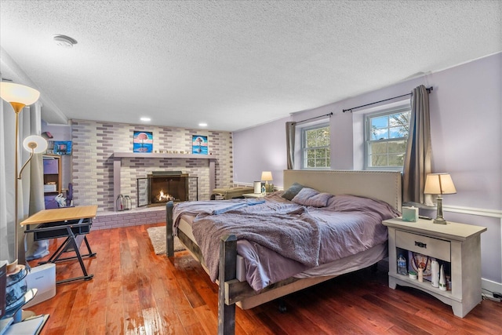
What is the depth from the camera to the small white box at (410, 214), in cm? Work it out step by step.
Opposite edges: (401, 214), (418, 214)
Physical span parallel to the image plane ≈ 17.0 cm
Apparent span = 418 − 401 = 17 px
Focal length ≈ 230 px
Distance = focal length × physical span / apparent span = 230 × 17.0 / 17 = 230.0 cm
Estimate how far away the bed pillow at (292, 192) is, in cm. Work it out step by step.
Opposite edges: (299, 183), (284, 198)
Physical span parallel to the image plane ≈ 34.6 cm
Apparent span = √((299 − 284)² + (198 − 183)²) = 21 px
Distance = focal length × physical span / apparent span = 230 × 34.6 / 21 = 379.0 cm
